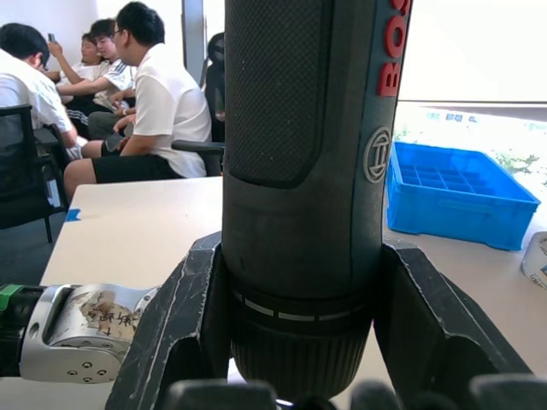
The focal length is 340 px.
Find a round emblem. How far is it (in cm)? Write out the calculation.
Position in the image: (377, 151)
Endpoints: (373, 183), (380, 127)
Apparent span = √((380 − 373)² + (183 − 127)²) = 56 px
True span ≈ 1.1 cm
Depth = focal length × true span / apparent span = 340 × 1.1 / 56 = 6.7 cm
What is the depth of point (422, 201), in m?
0.500
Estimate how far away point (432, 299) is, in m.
0.061
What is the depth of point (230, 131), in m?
0.068
